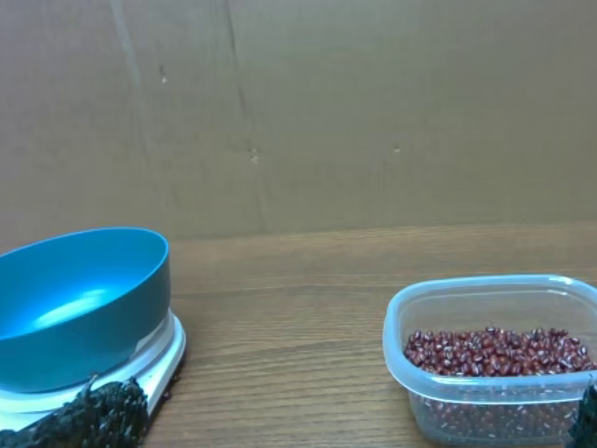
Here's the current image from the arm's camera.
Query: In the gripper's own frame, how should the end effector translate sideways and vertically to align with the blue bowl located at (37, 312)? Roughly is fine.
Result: Left by 29 cm and down by 15 cm.
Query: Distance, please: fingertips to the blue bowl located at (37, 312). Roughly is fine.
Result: About 41 cm.
